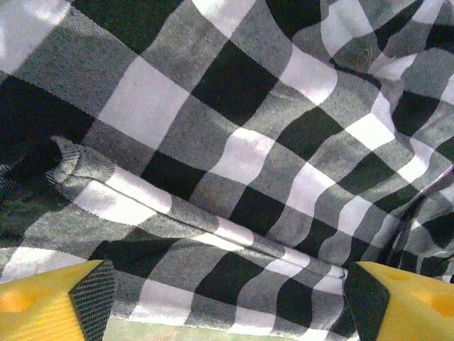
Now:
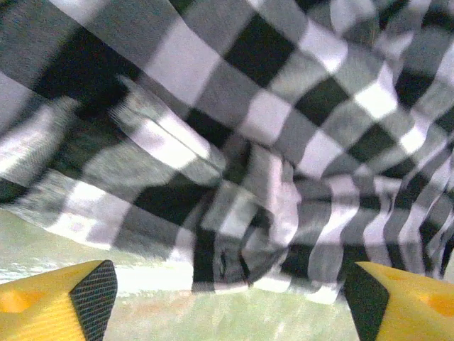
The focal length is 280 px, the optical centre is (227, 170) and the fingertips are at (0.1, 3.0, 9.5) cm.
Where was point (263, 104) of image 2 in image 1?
[240, 142]
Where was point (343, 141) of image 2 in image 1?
[334, 174]
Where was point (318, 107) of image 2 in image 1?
[304, 142]
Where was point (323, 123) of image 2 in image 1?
[310, 158]
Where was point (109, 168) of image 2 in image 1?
[55, 228]
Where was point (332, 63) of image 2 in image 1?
[319, 94]
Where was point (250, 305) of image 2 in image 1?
out of view
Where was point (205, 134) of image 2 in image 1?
[171, 180]
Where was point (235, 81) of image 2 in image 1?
[207, 119]
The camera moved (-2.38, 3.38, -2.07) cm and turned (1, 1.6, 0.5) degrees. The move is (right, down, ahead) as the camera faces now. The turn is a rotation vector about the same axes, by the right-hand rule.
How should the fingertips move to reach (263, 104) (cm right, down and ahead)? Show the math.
In image 1: (240, 142)
Lens distortion: small
Corrected for the turn = (240, 142) rotated by (-1, -1.6, -0.5) degrees = (232, 147)
Parallax in y = 147 - 104 = 43 px
Pixels from centre = 147 - 170 = -23 px
Depth = (focal length * move down - pixels from centre * move ahead) / parallax = (280 * 3.38 - (-23) * (-2.07)) / 43 = (946.4 - 47.61) / 43 = 898.79 / 43 = 20.9 cm
Right of the camera = (x - centre x) * depth / focal length = (263 - 227) * 20.9 / 280 = 2.7 cm
Down from the camera = (y - centre y) * depth / focal length = (104 - 170) * 20.9 / 280 = -4.9 cm
From the fingertips = (right, down, depth) - fingertips = (2.7, -4.9, 20.9) - (0.1, 3.0, 9.5) = (2.6, -7.9, 11.4) cm
Between the fingers? no
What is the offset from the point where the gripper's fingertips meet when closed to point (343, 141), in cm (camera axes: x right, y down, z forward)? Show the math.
In image 1: (334, 174)
Lens distortion: small
Corrected for the turn = (334, 174) rotated by (-1, -1.6, -0.5) degrees = (325, 178)
Parallax in y = 178 - 141 = 37 px
Pixels from centre = 178 - 170 = 8 px
Depth = (focal length * move down - pixels from centre * move ahead) / parallax = (280 * 3.38 - 8 * (-2.07)) / 37 = (946.4 - (-16.56)) / 37 = 962.96 / 37 = 26.0 cm
Right of the camera = (x - centre x) * depth / focal length = (343 - 227) * 26.0 / 280 = 10.8 cm
Down from the camera = (y - centre y) * depth / focal length = (141 - 170) * 26.0 / 280 = -2.7 cm
From the fingertips = (right, down, depth) - fingertips = (10.8, -2.7, 26.0) - (0.1, 3.0, 9.5) = (10.7, -5.7, 16.5) cm
Between the fingers? no
